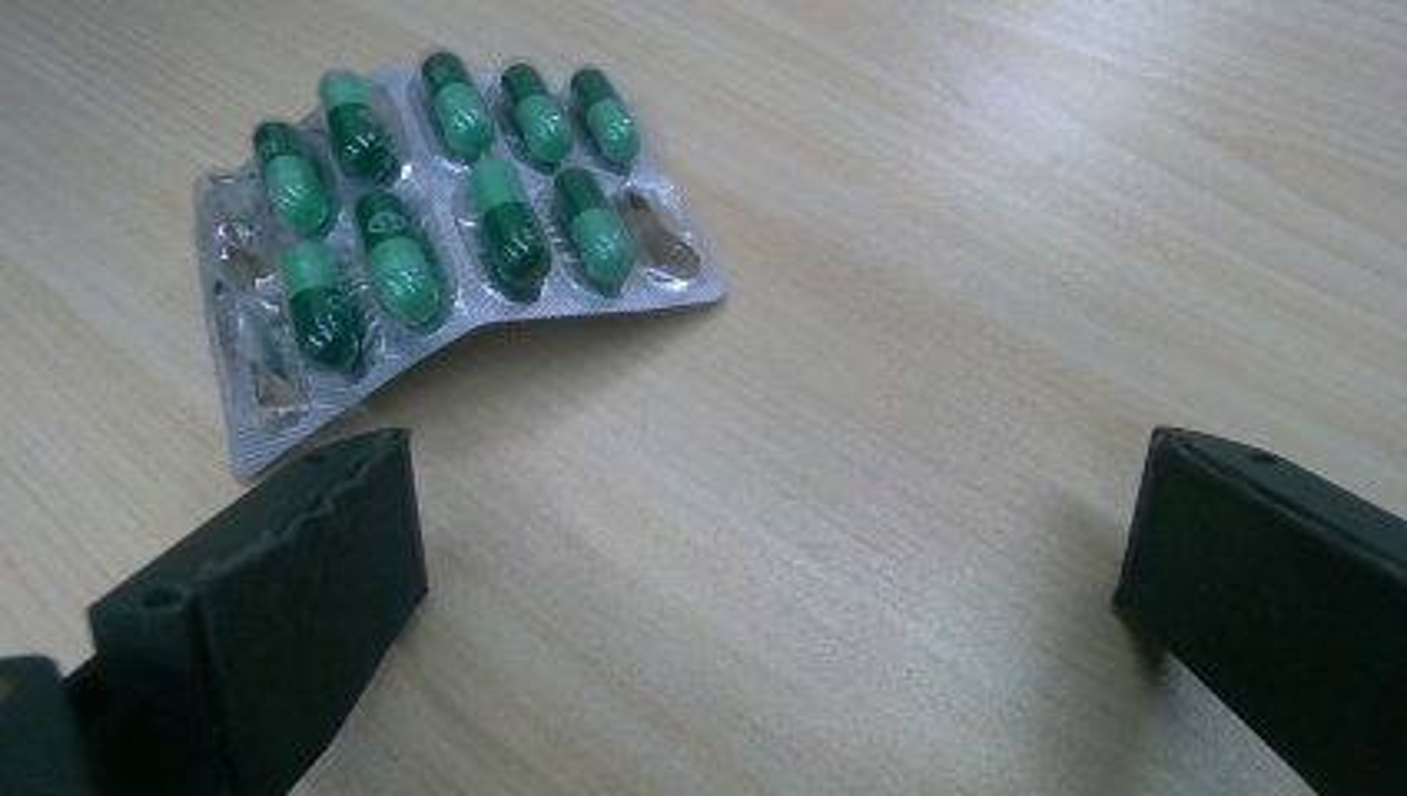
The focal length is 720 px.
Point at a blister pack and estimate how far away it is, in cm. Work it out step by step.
Position in the image: (456, 207)
Opposite edges: (206, 306), (640, 140)
Size in pixels = √((640 − 206)² + (306 − 140)²) = 465 px
Actual size ≈ 7.2 cm
Depth = focal length × actual size / size in pixels = 720 × 7.2 / 465 = 11.1 cm
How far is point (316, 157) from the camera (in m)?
0.109
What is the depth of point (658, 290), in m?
0.109
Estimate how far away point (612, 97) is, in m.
0.123
